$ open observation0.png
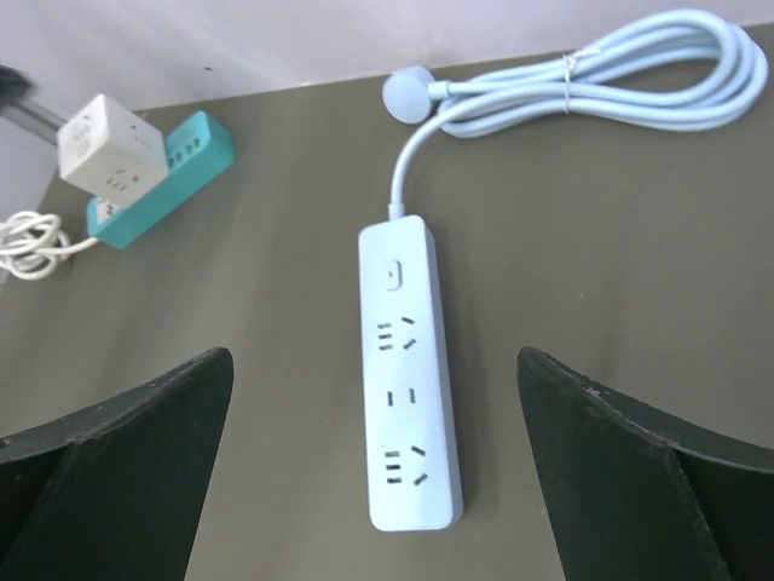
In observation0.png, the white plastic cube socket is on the left.
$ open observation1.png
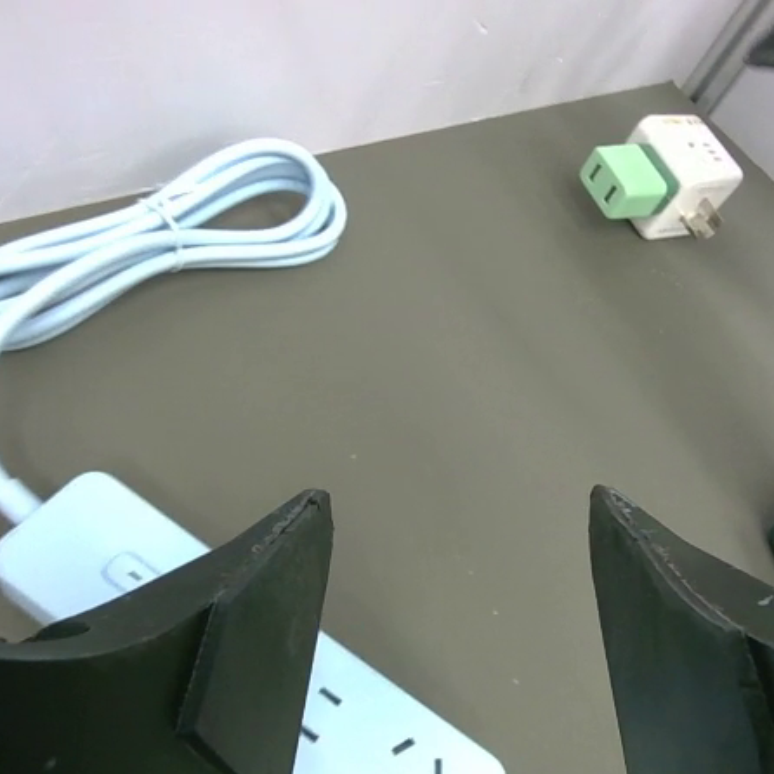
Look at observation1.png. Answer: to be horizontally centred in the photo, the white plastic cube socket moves left.
